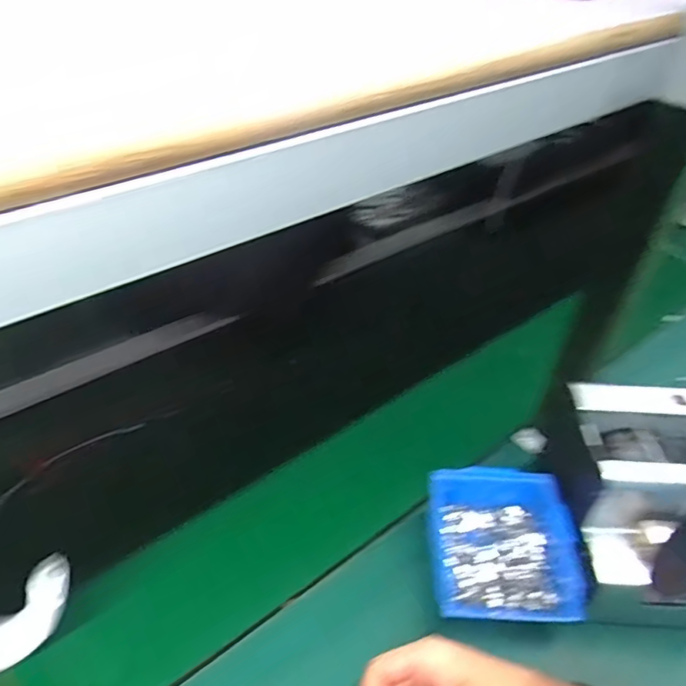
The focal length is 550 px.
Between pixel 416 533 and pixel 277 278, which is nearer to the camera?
pixel 416 533

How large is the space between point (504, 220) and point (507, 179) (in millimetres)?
253

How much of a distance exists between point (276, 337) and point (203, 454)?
223 mm

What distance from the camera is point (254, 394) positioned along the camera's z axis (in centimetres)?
88.7

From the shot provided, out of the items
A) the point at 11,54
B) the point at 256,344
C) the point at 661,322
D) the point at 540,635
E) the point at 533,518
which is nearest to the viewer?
the point at 540,635

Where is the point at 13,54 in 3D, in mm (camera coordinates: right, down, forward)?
(-410, -358, 683)

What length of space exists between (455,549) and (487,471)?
88 millimetres

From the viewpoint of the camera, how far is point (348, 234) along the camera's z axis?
1.268 meters

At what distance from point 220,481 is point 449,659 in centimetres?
54.4

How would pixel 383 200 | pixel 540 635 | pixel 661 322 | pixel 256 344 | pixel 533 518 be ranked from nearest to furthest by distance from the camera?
1. pixel 540 635
2. pixel 533 518
3. pixel 256 344
4. pixel 661 322
5. pixel 383 200

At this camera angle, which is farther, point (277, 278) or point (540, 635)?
point (277, 278)

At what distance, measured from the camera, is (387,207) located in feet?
4.037

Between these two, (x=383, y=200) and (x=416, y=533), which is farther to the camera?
(x=383, y=200)

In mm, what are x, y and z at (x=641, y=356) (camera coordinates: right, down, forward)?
(670, 30, 1235)

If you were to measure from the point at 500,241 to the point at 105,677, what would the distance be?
0.716 metres

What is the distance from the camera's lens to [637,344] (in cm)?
120.5

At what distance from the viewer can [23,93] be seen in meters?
0.708

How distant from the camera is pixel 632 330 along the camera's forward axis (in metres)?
1.184

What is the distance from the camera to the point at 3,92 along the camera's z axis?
0.706 metres

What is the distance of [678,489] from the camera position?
48.4 cm

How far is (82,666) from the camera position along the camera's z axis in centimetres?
54.4

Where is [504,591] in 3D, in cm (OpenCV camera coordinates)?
(15.7, 24.0, 53.2)

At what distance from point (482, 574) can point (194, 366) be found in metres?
0.529
